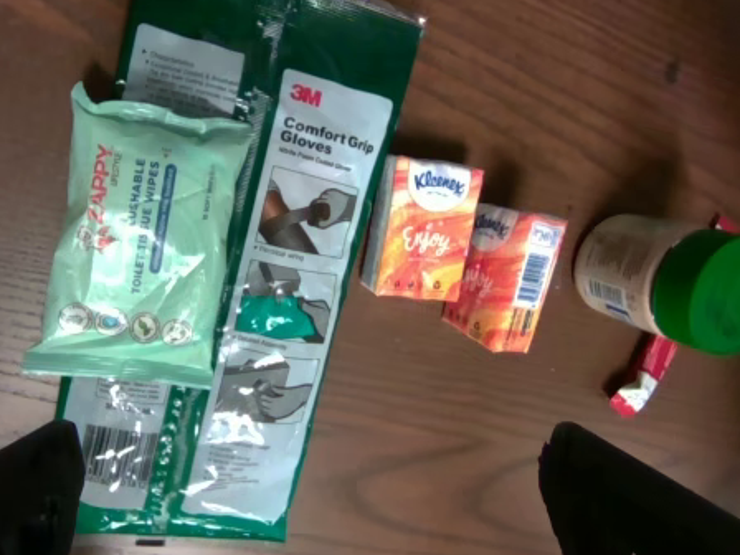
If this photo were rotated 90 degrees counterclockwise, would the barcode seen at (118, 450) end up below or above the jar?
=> Below.
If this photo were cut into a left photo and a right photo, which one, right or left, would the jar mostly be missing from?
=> Left.
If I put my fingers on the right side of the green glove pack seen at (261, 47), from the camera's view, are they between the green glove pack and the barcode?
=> No.
